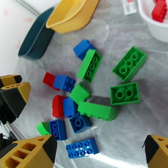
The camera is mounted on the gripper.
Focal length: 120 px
Query: Gripper needs to face the blue oblong brick located at column 82, row 148. What's the shift across and up/down? (Unit: inches) Use signs: + is right and down.
Result: (-1, 4)
Query: Teleop check — nudging the hand 4 inches forward, would it still be short of the blue oblong brick located at column 82, row 148? Reply YES or NO.
Result: NO
